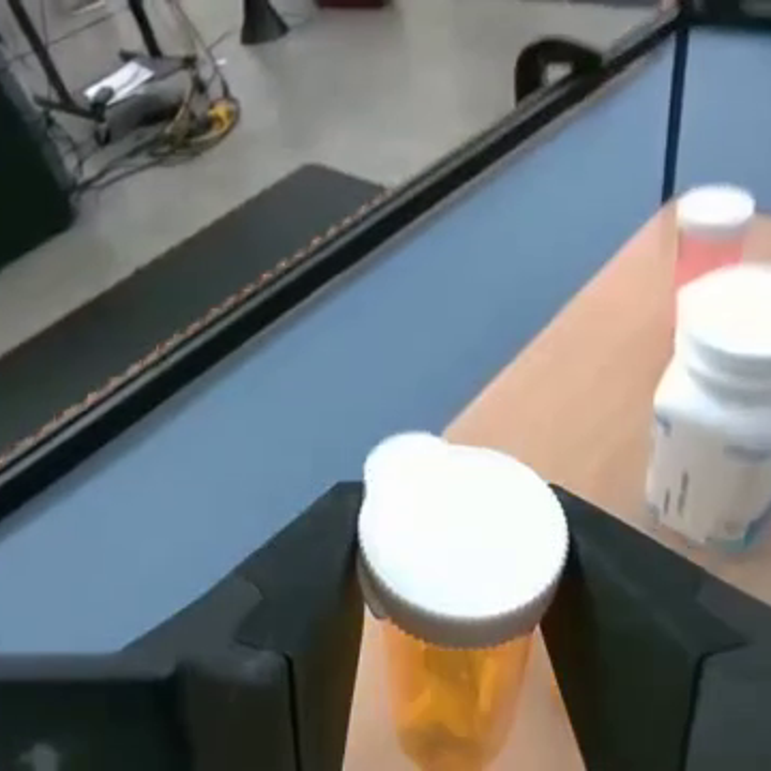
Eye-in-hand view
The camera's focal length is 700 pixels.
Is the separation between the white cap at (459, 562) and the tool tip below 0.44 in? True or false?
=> false
